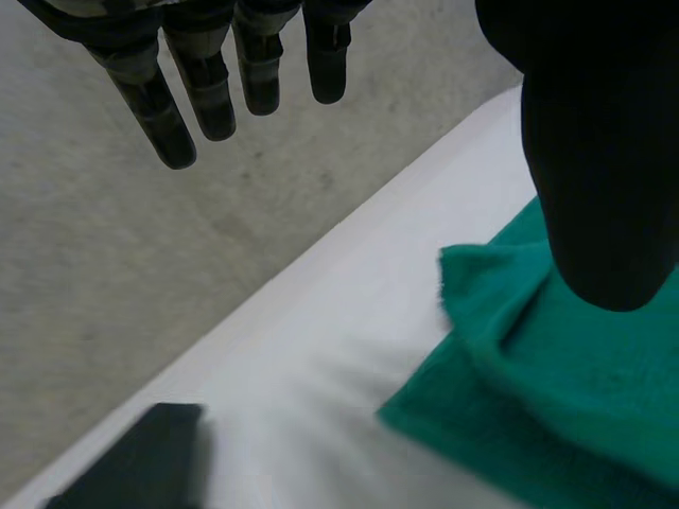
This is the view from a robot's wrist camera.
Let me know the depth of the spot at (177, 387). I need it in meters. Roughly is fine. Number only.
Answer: 0.48
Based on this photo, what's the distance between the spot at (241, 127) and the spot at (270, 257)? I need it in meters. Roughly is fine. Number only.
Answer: 0.20
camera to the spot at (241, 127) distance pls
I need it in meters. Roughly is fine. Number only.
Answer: 0.64
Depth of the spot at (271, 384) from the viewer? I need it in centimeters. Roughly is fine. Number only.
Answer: 34
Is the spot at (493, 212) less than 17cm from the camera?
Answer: No.
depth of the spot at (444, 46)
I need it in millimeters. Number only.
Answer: 839
